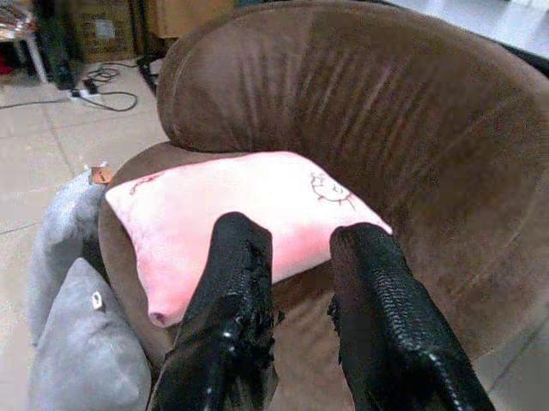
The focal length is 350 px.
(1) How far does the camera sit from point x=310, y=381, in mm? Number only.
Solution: 465
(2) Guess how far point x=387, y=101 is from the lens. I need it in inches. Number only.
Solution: 27.0
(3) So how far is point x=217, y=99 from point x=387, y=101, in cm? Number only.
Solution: 36.3
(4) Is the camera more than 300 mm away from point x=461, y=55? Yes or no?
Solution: yes
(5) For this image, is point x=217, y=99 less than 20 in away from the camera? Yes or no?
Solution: no
